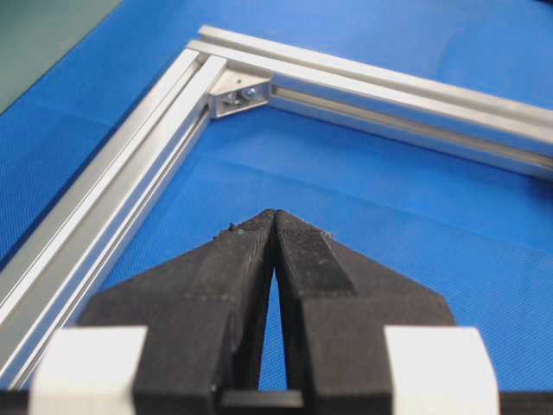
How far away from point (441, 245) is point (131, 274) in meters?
0.158

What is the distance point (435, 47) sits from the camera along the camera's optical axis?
407 millimetres

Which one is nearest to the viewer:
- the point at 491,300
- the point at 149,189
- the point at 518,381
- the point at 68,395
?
the point at 68,395

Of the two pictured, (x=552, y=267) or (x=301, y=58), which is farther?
(x=301, y=58)

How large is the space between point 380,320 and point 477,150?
274 mm

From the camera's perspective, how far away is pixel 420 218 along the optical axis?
29.6 centimetres

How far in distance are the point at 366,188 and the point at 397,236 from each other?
35 mm

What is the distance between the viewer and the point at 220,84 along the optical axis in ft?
1.085

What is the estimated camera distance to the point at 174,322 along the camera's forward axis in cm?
7.1

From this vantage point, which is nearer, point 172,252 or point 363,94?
point 172,252

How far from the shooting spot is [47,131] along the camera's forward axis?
0.328 metres

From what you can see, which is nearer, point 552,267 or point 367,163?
point 552,267

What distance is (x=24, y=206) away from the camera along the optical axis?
289 mm

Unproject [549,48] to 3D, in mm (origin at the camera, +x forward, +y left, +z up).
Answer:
(414, -214, 118)

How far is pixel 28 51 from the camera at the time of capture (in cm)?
37.7

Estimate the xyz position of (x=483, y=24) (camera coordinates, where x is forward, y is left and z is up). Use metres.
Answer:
(0.432, -0.171, 0.141)

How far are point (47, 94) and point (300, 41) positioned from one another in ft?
0.590

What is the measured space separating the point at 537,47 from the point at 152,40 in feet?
0.945

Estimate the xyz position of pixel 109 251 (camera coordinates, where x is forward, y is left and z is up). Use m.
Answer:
(0.263, 0.075, -0.023)

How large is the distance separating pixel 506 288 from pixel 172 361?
24.4cm

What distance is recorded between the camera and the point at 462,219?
298mm

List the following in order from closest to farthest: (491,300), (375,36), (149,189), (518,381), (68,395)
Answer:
1. (68,395)
2. (518,381)
3. (491,300)
4. (149,189)
5. (375,36)

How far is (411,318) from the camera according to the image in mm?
71
